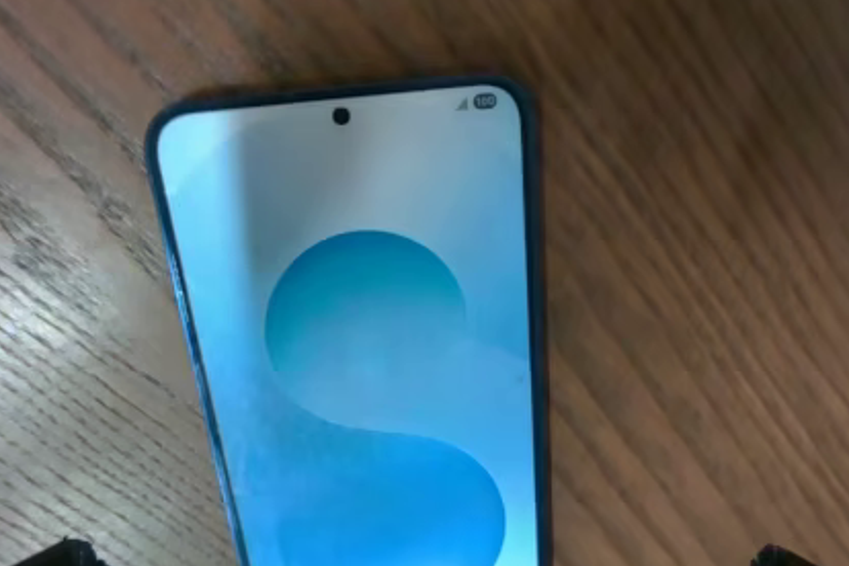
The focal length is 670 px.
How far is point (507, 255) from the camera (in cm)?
14.6
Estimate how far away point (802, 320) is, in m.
0.176
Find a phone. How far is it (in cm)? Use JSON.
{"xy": [349, 195], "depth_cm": 13.6}
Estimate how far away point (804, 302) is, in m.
0.174
